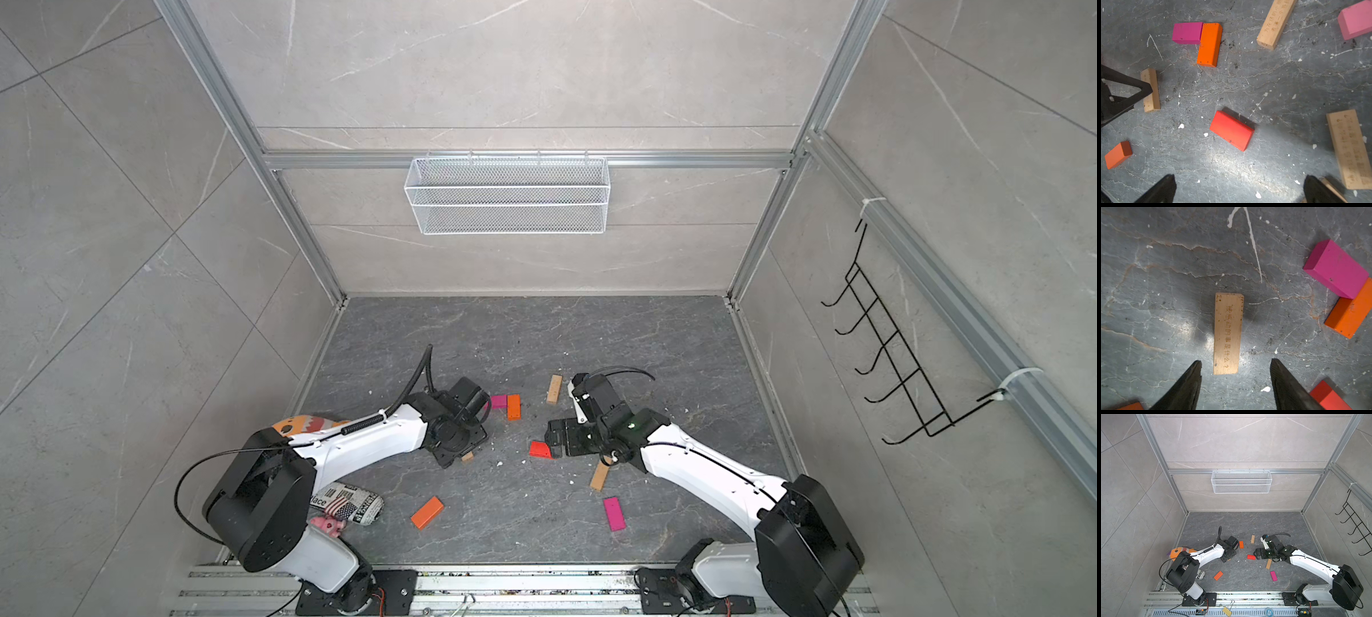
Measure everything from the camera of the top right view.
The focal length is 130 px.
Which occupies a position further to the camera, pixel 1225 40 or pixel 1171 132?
pixel 1171 132

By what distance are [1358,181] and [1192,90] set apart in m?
0.247

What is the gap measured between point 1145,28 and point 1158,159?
25.2cm

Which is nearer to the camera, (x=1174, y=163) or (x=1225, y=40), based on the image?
(x=1225, y=40)

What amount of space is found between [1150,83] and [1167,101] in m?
0.046

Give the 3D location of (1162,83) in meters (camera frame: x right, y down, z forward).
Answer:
(-0.141, -0.032, 0.262)

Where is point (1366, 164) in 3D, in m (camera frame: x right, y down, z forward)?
(0.133, 0.060, 0.128)

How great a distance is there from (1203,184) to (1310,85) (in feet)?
0.685

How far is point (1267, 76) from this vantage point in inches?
7.37

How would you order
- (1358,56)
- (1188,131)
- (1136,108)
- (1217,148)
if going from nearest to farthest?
(1358,56) → (1217,148) → (1188,131) → (1136,108)

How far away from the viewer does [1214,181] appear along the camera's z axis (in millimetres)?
206

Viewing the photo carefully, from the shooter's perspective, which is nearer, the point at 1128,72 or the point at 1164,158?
the point at 1164,158

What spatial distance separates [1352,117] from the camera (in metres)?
0.135

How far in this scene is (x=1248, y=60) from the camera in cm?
20.0

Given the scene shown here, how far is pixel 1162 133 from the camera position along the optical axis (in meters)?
0.254

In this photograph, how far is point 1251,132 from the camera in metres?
0.176

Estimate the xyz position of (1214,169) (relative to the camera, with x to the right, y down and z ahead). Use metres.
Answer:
(-0.033, 0.100, 0.208)

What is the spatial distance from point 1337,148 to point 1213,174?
0.561 feet

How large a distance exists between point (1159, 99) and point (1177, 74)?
0.194 feet

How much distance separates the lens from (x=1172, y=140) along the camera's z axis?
243 millimetres

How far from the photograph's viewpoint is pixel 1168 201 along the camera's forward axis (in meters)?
0.076

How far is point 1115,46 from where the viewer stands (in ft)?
1.080

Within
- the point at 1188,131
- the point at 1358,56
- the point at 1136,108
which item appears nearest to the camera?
the point at 1358,56
